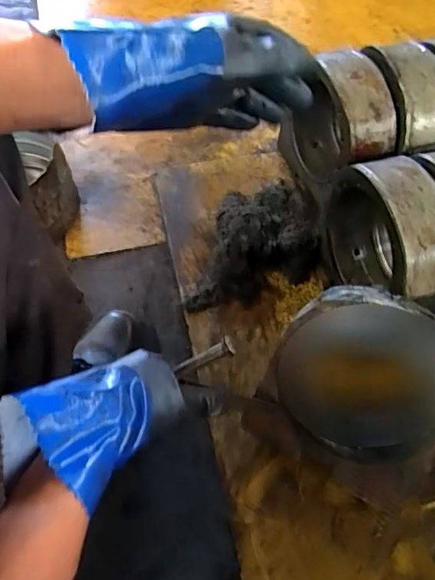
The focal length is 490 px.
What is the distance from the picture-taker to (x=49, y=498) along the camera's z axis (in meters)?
0.316

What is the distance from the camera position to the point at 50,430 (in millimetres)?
327

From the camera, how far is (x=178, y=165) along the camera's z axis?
0.977 metres

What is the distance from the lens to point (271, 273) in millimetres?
831

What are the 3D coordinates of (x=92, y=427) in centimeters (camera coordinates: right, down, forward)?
(-9.0, 10.0, 34.8)

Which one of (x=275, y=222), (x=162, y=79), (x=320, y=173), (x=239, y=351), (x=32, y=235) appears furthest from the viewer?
(x=320, y=173)

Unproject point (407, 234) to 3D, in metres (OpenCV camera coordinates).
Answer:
(0.231, -0.067, 0.598)

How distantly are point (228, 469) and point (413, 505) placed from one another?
25.9 cm

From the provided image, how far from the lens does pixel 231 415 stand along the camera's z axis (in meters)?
0.725

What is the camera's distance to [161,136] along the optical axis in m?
1.006

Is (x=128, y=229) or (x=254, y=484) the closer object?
(x=254, y=484)

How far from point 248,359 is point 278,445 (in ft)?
0.515

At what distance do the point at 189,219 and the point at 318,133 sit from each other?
287 millimetres

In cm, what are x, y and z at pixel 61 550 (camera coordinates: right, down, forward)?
(-9.7, 16.2, 29.7)

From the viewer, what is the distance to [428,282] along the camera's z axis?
24.43 inches

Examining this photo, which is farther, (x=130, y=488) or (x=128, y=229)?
(x=128, y=229)

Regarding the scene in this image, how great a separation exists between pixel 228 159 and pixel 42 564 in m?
0.840

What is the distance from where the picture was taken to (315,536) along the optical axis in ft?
2.125

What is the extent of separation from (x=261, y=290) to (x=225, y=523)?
36.6 centimetres

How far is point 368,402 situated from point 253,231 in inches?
14.11

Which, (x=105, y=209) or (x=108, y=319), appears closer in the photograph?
(x=108, y=319)

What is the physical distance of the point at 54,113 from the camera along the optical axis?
32.4cm

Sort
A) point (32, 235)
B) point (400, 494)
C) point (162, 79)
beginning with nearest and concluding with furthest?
point (162, 79), point (32, 235), point (400, 494)
